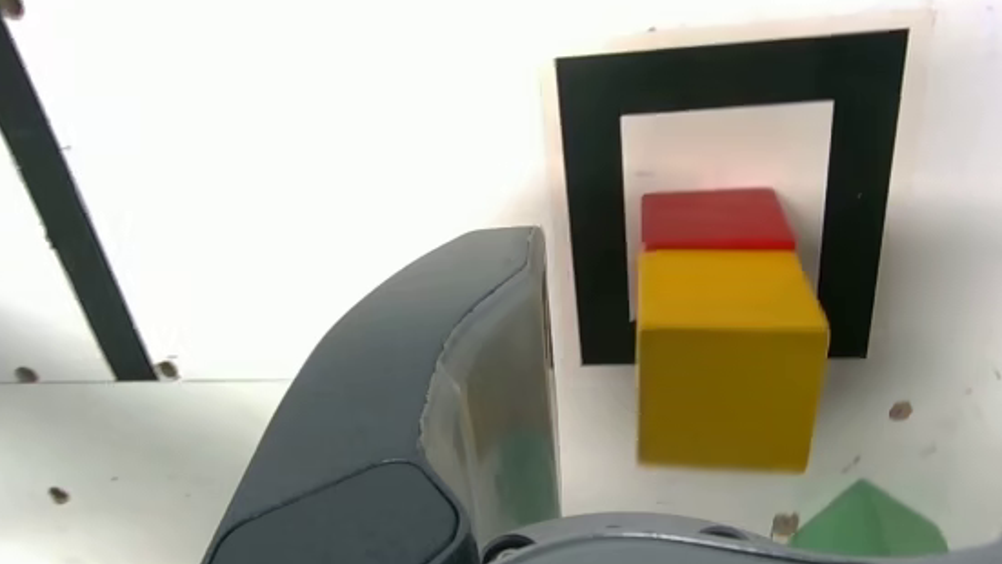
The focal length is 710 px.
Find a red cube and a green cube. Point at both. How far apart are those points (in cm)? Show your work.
Red cube: pixel (715, 217), depth ≈ 20.1 cm
Green cube: pixel (861, 517), depth ≈ 26.5 cm
Difference across the image ≈ 12.7 cm
Depth difference = 26.5 - 20.1 = 6.4 cm
Distance = √(difference across the image² + depth difference²) = √(12.7² + 6.4²) = 14.2 cm
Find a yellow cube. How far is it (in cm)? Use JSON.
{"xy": [730, 359], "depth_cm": 16.1}
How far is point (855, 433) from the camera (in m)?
0.26
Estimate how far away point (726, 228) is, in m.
0.19
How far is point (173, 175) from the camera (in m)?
0.24
